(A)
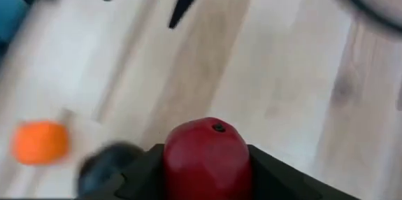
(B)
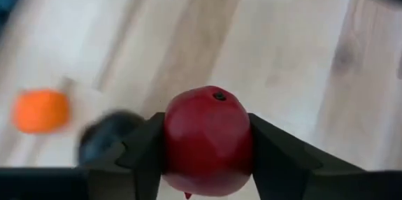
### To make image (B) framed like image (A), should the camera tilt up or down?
Up

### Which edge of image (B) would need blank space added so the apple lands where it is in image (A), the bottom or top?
Top

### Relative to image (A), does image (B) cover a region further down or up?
Down

